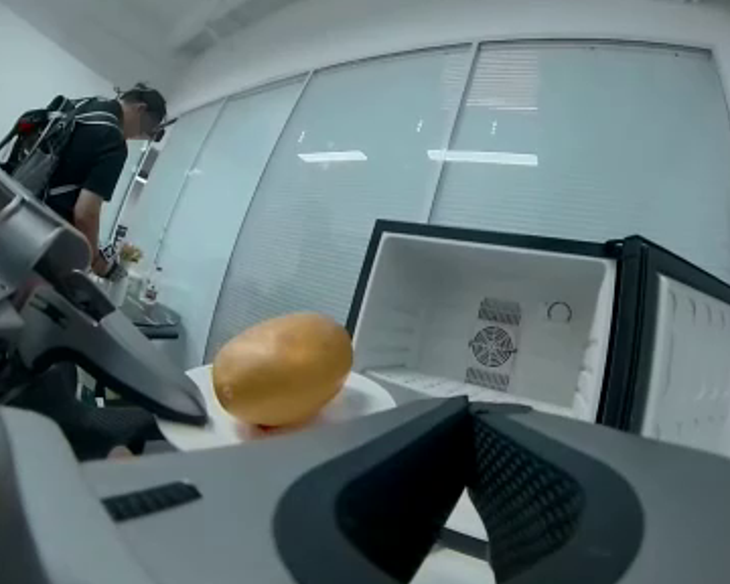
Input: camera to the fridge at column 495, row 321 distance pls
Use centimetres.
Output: It's roughly 56.7 centimetres from the lens.
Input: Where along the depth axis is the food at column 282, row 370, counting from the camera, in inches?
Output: 6.8 inches, roughly.
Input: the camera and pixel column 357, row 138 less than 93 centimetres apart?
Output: No
